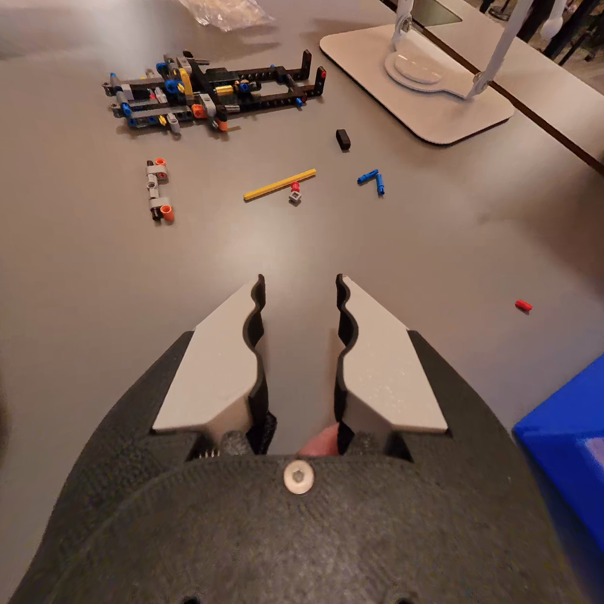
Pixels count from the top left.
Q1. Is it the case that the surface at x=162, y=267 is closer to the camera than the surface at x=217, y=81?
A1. Yes.

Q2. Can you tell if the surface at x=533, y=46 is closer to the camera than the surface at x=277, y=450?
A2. No.

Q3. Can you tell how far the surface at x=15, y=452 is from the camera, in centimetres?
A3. ~12.6 centimeters.

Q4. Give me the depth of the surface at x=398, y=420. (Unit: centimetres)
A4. ~6.4 centimeters.

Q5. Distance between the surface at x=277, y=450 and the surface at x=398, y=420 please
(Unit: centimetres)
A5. ~10.1 centimeters.

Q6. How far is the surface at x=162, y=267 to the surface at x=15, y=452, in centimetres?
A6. ~12.0 centimeters.

